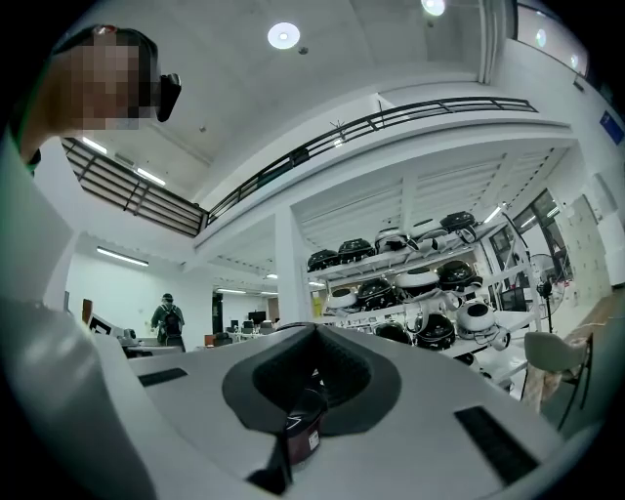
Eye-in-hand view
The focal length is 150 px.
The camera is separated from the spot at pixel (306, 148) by 2.26 m.
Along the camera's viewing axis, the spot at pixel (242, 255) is 3.37 m out.
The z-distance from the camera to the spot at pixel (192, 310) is 3.25 m.
